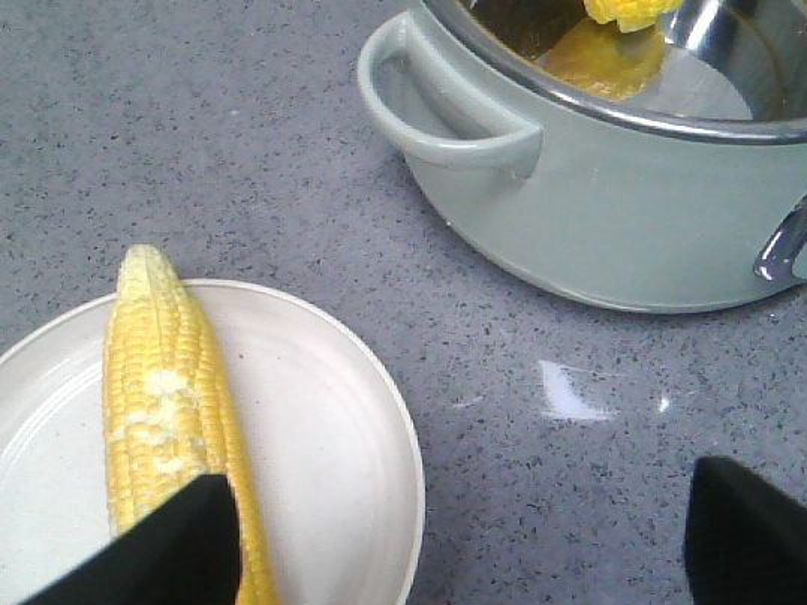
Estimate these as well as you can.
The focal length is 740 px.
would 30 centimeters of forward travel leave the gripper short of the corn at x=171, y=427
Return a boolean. false
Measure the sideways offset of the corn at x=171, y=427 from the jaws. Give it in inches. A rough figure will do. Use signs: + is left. 4
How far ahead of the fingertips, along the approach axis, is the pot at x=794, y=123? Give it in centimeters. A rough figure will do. 14
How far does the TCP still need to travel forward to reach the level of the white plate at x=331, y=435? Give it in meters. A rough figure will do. 0.18
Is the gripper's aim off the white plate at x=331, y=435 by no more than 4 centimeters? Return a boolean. false
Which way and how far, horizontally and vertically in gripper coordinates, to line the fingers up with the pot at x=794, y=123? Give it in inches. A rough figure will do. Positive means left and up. [-4, 2]
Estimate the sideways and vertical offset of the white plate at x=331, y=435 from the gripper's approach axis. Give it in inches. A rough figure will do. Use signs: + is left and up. [2, -4]
